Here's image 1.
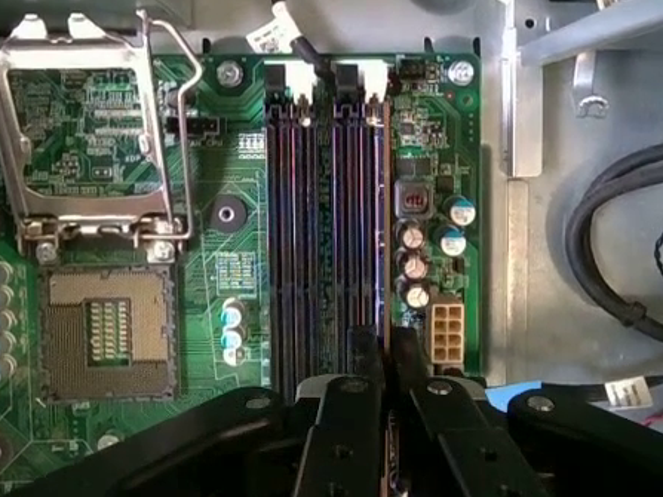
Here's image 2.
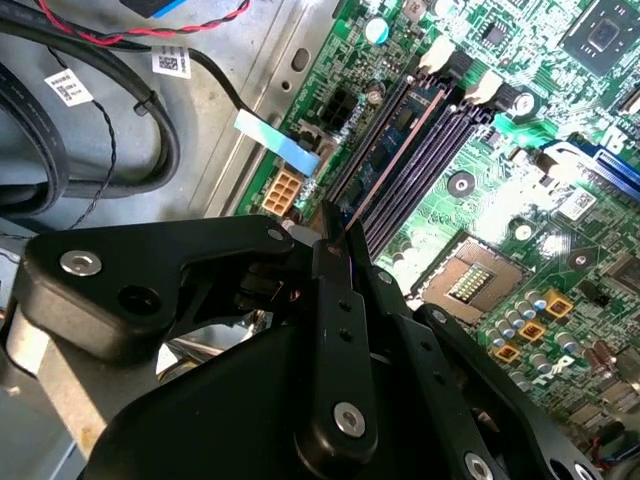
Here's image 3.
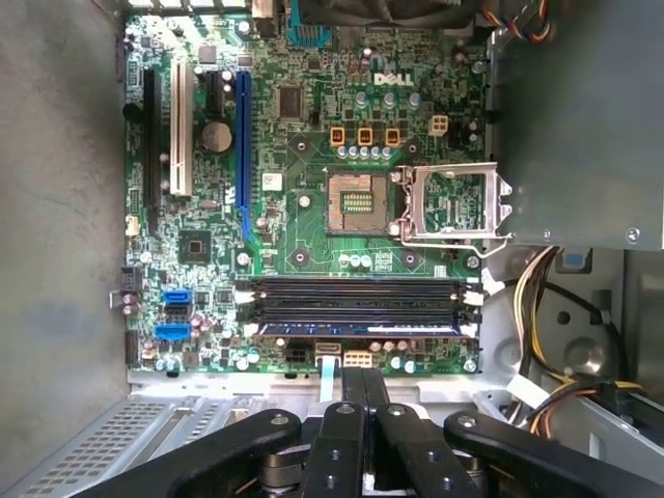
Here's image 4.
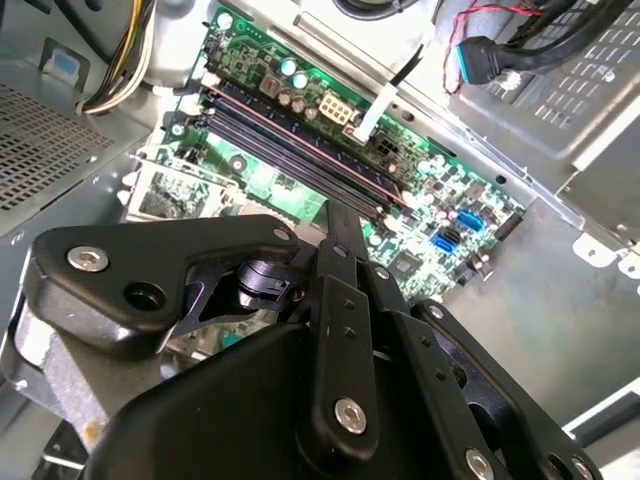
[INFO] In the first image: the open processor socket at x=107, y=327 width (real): 0.04 metres
